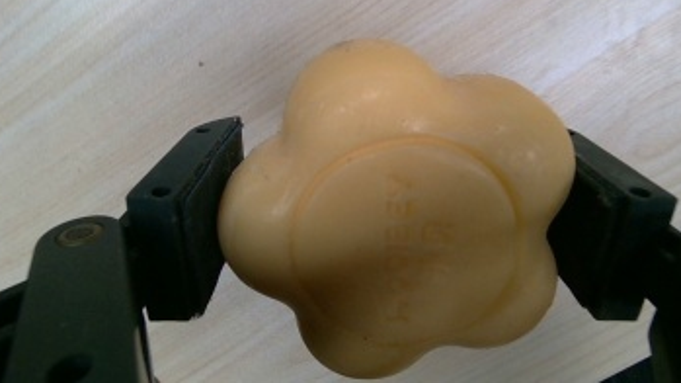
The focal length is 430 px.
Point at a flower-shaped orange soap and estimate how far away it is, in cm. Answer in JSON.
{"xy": [391, 204], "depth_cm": 7.0}
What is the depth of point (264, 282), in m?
0.077
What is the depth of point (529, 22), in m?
0.126
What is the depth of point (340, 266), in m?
0.073
